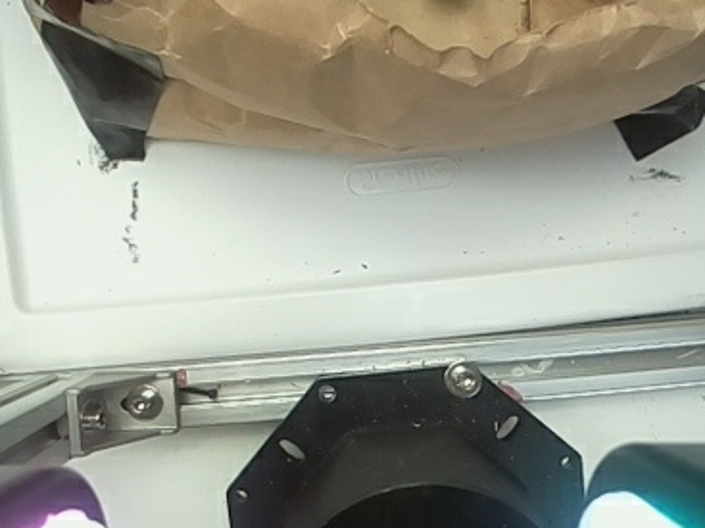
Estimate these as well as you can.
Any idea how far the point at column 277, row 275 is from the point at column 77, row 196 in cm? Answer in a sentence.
Going straight from the point at column 277, row 275 to the point at column 77, row 196 covers 10.0 cm.
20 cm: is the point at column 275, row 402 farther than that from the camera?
Yep.
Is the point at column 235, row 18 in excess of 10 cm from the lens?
Yep.
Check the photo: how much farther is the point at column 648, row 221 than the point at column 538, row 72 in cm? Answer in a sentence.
The camera's distance to the point at column 648, row 221 is greater than its distance to the point at column 538, row 72 by 11.4 cm.
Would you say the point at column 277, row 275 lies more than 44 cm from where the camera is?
Nope.
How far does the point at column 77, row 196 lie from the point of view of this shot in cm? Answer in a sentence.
The camera sees the point at column 77, row 196 at a depth of 28.9 cm.
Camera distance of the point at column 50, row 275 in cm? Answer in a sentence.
The depth of the point at column 50, row 275 is 28.7 cm.
